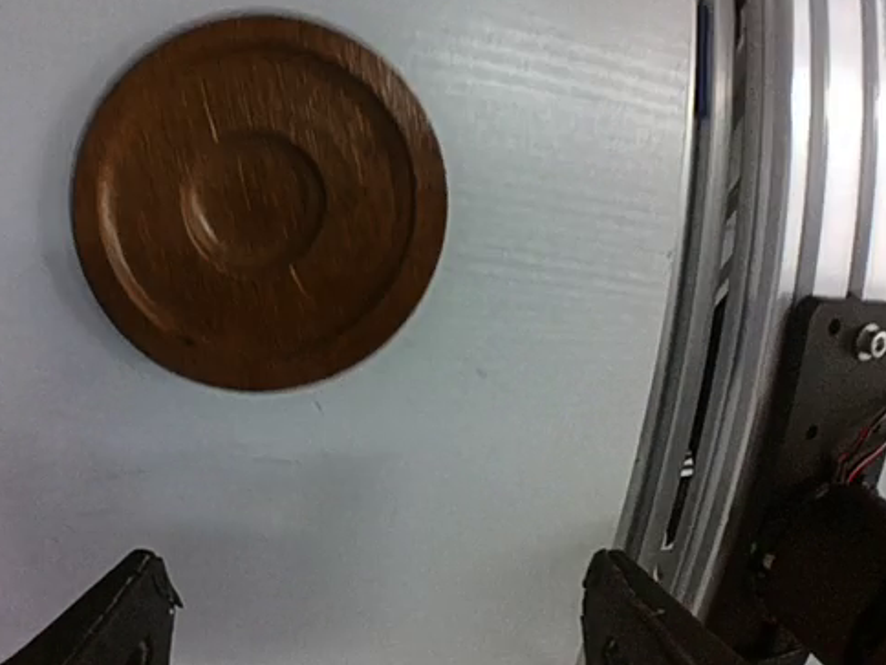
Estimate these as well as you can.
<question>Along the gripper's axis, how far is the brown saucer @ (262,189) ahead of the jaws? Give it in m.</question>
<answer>0.115 m</answer>
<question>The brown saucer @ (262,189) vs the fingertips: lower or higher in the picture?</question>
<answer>higher</answer>
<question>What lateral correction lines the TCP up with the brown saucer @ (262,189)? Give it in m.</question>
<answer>left: 0.036 m</answer>
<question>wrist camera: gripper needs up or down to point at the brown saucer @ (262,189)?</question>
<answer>up</answer>
